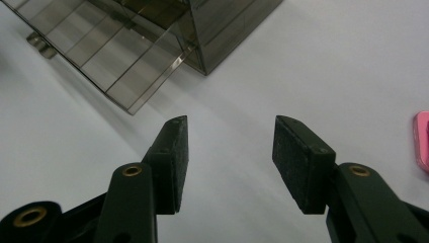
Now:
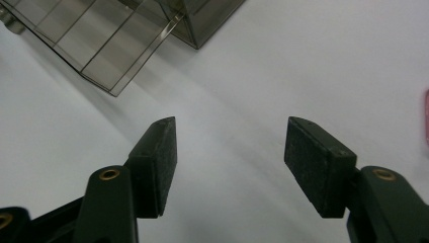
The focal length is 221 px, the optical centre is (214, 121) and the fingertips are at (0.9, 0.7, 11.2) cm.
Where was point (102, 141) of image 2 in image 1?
[115, 156]
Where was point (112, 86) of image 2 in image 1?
[129, 106]
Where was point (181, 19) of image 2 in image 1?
[193, 50]
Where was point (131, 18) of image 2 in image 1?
[150, 49]
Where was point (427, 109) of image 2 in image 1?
[415, 134]
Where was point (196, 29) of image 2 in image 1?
[206, 58]
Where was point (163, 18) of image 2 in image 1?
[178, 49]
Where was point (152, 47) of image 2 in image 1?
[166, 73]
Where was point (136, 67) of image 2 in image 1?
[150, 90]
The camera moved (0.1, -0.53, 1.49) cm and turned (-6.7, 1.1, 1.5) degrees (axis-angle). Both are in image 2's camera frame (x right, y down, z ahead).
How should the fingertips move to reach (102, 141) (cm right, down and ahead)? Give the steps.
Same point in image 1: (115, 156)
Lens distortion: small
Corrected for the turn = (115, 156) rotated by (6.7, -1.1, -1.5) degrees = (112, 133)
Disparity in x = 112 - 102 = 10 px
Pixels from centre = 112 - 214 = -102 px
Depth = (focal length × move right - pixels from centre × move ahead) / disparity = (221 × 0.1 - (-102) × 1.49) / 10 = (22.1 - (-151.98)) / 10 = 174.08 / 10 = 17.4 cm
Right of the camera = (x - centre x) × depth / focal length = (102 - 214) × 17.4 / 221 = -8.8 cm
Down from the camera = (y - centre y) × depth / focal length = (141 - 121) × 17.4 / 221 = 1.6 cm
From the fingertips = (right, down, depth) - fingertips = (-8.8, 1.6, 17.4) - (0.9, 0.7, 11.2) = (-9.7, 0.9, 6.2) cm
Would closing now pinch that exact spot? no
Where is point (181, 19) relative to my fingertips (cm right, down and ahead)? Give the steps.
Same point in image 1: (193, 50)
Lens distortion: small
Corrected for the turn = (193, 50) rotated by (6.7, -1.1, -1.5) degrees = (185, 21)
Disparity in x = 185 - 181 = 4 px, too small to triangulate
Depth by eye ≈ 15.5 cm
Right of the camera = (x - centre x) × depth / focal length = (181 - 214) × 15.5 / 221 = -2.3 cm
Down from the camera = (y - centre y) × depth / focal length = (19 - 121) × 15.5 / 221 = -7.2 cm
From the fingertips = (right, down, depth) - fingertips = (-2.3, -7.2, 15.5) - (0.9, 0.7, 11.2) = (-3.2, -7.9, 4.3) cm
Would closing now pinch that exact spot? no
